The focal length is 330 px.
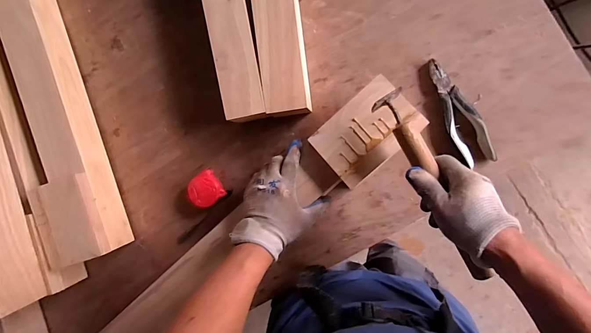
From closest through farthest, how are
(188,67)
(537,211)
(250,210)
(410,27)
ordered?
1. (250,210)
2. (410,27)
3. (188,67)
4. (537,211)

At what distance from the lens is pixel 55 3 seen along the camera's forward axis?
672mm

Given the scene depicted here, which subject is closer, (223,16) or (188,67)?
(223,16)

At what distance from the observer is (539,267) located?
339mm

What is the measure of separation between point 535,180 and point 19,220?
168.5 centimetres

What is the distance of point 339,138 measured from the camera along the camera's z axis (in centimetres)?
50.9

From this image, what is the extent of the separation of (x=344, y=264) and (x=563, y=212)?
3.887ft

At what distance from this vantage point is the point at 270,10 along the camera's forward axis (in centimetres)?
53.7

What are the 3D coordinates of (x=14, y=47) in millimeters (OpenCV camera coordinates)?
(-526, -222, 610)

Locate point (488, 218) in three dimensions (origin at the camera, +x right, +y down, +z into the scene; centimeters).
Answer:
(21.7, 5.9, 36.6)

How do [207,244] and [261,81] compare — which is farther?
[207,244]

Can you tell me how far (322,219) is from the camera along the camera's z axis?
630mm

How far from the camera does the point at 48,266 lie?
60.8 cm

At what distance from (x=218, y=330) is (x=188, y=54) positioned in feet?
1.670

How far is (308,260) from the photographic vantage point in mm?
617

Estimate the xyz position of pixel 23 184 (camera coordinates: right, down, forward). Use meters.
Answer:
(-0.528, 0.035, 0.632)

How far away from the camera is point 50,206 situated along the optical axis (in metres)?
0.599

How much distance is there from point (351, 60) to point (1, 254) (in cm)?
69.9

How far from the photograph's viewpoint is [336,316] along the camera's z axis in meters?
0.421

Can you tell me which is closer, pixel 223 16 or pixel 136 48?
pixel 223 16

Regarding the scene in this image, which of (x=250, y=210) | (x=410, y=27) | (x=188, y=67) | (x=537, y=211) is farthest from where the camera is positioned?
(x=537, y=211)

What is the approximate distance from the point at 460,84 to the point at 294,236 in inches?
15.50

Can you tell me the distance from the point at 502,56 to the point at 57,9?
2.854 ft
